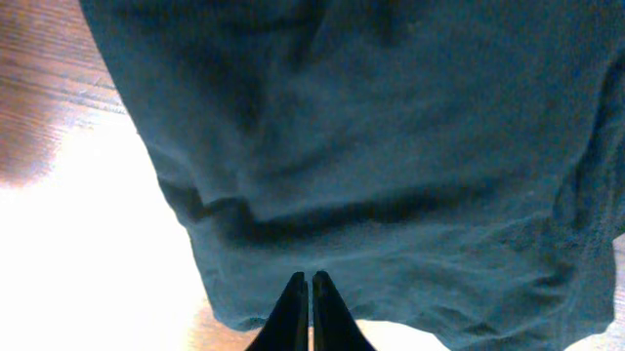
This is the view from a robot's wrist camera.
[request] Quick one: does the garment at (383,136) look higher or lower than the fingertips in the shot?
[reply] higher
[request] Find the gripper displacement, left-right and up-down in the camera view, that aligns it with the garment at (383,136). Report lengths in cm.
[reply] right 3.1 cm / up 2.6 cm
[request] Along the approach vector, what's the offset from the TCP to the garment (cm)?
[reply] 6.2 cm
